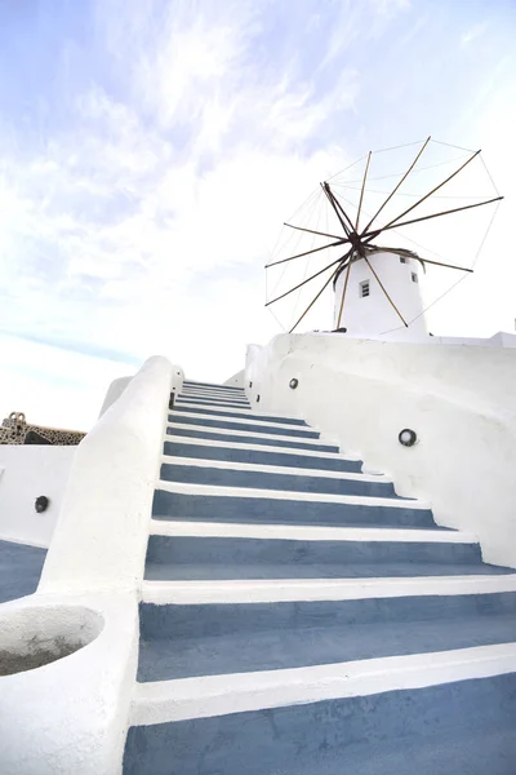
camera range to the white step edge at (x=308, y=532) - 2.5 meters
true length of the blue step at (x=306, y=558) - 2.2 meters
